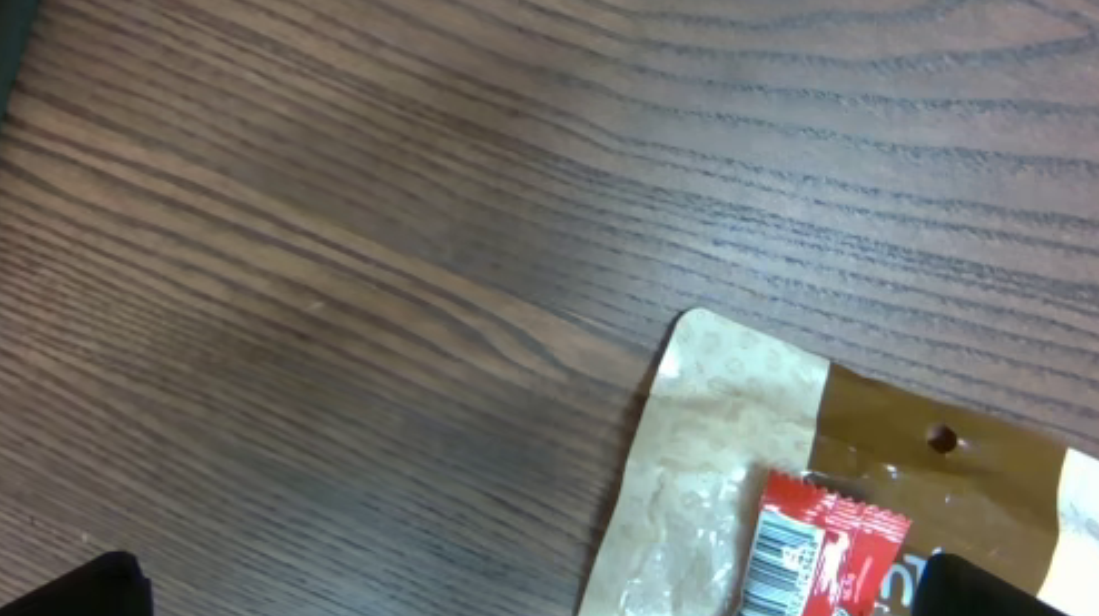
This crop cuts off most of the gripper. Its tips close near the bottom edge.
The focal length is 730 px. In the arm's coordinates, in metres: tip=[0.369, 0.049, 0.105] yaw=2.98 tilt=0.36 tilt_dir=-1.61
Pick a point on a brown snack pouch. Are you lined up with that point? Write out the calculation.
Brown snack pouch: pixel (1080, 530)
Spot straight below the gripper: (536, 422)
Gap right in the picture ~ 0.145 m
Gap up in the picture ~ -0.024 m
Picture right, in the arm's axes = (cos(yaw), sin(yaw)) = (cos(2.98), sin(2.98)) = (-0.987, 0.161)
Picture up, in the arm's axes = (-sin(yaw), cos(yaw)) = (-0.161, -0.987)
Move = gap right * picture right + gap up * picture up = 0.145 * (-0.987, 0.161) + (-0.024) * (-0.161, -0.987) = (-0.139, 0.047) m
Goal = tip + move = (0.369, 0.049) + (-0.139, 0.047) = (0.230, 0.096) m
Distance to move = sqrt((-0.139)**2 + 0.047**2) = 0.147 m
Lined up (within 0.02 m)? 0.147 >= 0.02, so no
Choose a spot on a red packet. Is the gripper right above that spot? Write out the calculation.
Red packet: pixel (826, 541)
Spot straight below the gripper: (536, 422)
Gap right in the picture ~ 0.070 m
Gap up in the picture ~ -0.020 m
Picture right, in the arm's axes = (cos(yaw), sin(yaw)) = (cos(2.98), sin(2.98)) = (-0.987, 0.161)
Picture up, in the arm's axes = (-sin(yaw), cos(yaw)) = (-0.161, -0.987)
Move = gap right * picture right + gap up * picture up = 0.070 * (-0.987, 0.161) + (-0.020) * (-0.161, -0.987) = (-0.066, 0.031) m
Goal = tip + move = (0.369, 0.049) + (-0.066, 0.031) = (0.303, 0.080) m
Distance to move = sqrt((-0.066)**2 + 0.031**2) = 0.073 m
Lined up (within 0.02 m)? 0.073 >= 0.02, so no
